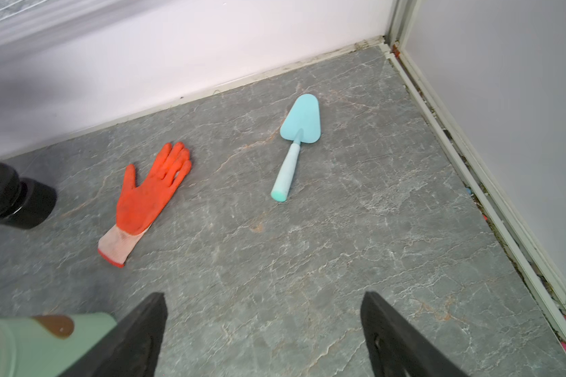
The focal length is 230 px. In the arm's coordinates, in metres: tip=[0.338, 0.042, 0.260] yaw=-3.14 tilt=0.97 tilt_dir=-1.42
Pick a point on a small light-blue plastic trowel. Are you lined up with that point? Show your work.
Small light-blue plastic trowel: at (301, 125)
Going straight down, the gripper lands at: (299, 308)
Offset right in the picture: about 0.023 m
Offset up in the picture: about 0.272 m
Picture right, in the arm's axes = (cos(yaw), sin(yaw)) = (cos(-3.14), sin(-3.14)) = (-1.000, -0.002)
Picture up, in the arm's axes = (-sin(yaw), cos(yaw)) = (0.002, -1.000)
Move = offset right * picture right + offset up * picture up = 0.023 * (-1.000, -0.002) + 0.272 * (0.002, -1.000) = (-0.022, -0.272) m
Target = tip + move = (0.338, 0.042) + (-0.022, -0.272) = (0.316, -0.230) m
Length of the move = sqrt((-0.022)^2 + (-0.272)^2) = 0.273 m
Lined up (within 0.02 m)? 0.273 >= 0.02, so no
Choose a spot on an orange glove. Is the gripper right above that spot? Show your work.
Orange glove: at (142, 202)
Going straight down, the gripper lands at: (299, 308)
Offset right in the picture: about -0.273 m
Offset up in the picture: about 0.157 m
Picture right, in the arm's axes = (cos(yaw), sin(yaw)) = (cos(-3.14), sin(-3.14)) = (-1.000, -0.002)
Picture up, in the arm's axes = (-sin(yaw), cos(yaw)) = (0.002, -1.000)
Move = offset right * picture right + offset up * picture up = -0.273 * (-1.000, -0.002) + 0.157 * (0.002, -1.000) = (0.273, -0.156) m
Target = tip + move = (0.338, 0.042) + (0.273, -0.156) = (0.611, -0.114) m
Length of the move = sqrt(0.273^2 + (-0.156)^2) = 0.314 m
Lined up (within 0.02 m)? 0.314 >= 0.02, so no
